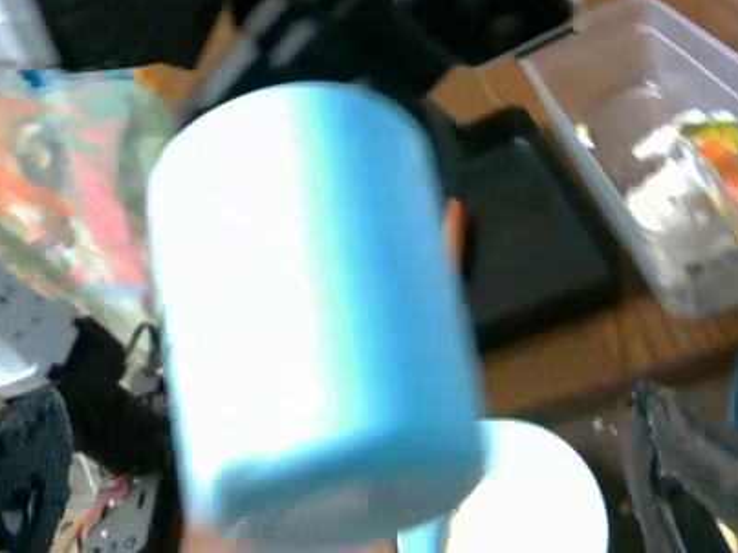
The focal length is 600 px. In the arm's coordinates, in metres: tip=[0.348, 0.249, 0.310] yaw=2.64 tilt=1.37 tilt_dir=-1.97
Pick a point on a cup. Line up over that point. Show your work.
Cup: pixel (323, 315)
Spot straight below the gripper: (351, 460)
Gap right in the image ≈ 0.001 m
Gap up in the image ≈ 0.023 m
Image right, in the arm's axes = (cos(yaw), sin(yaw)) = (cos(2.64), sin(2.64)) = (-0.877, 0.481)
Image up, in the arm's axes = (-sin(yaw), cos(yaw)) = (-0.481, -0.877)
Move = gap right × image right + gap up × image up = 0.001 × (-0.877, 0.481) + 0.023 × (-0.481, -0.877) = (-0.012, -0.020) m
Goal = tip + move = (0.348, 0.249) + (-0.012, -0.020) = (0.336, 0.229) m
Distance to move = √((-0.012)² + (-0.020)²) = 0.023 m
Lined up before the move (within 0.02 m)? 0.023 ≥ 0.02, so no
